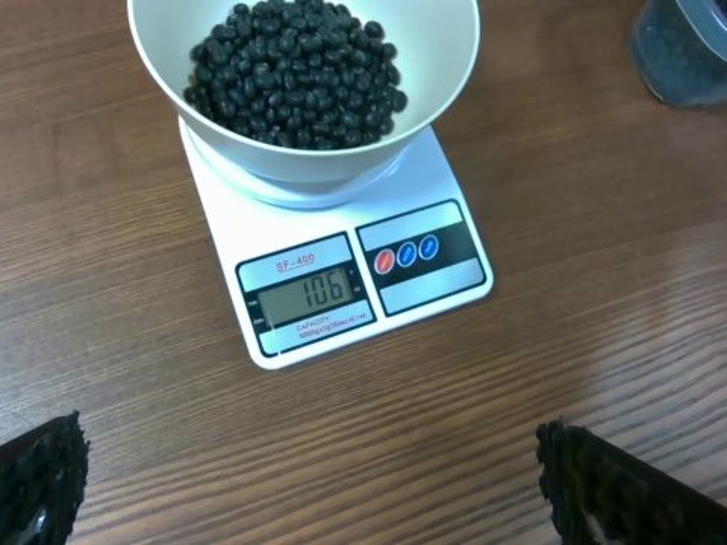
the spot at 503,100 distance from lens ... 0.36 m.
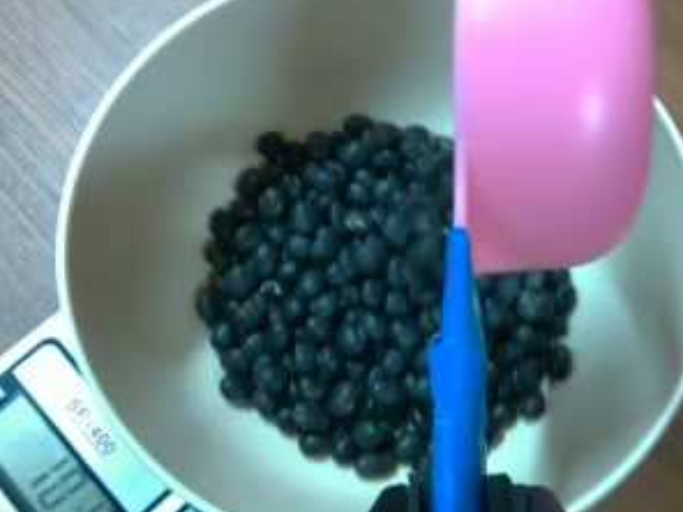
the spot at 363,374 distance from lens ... 0.23 m.
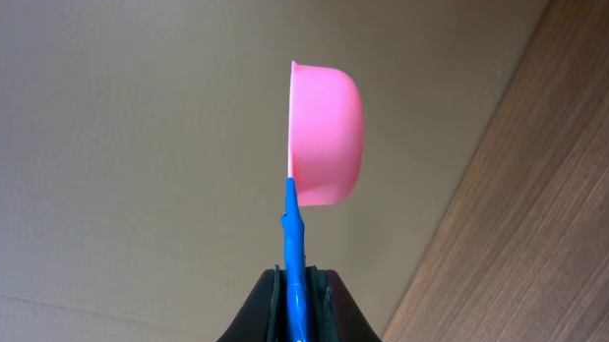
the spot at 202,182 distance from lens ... 0.42 m.
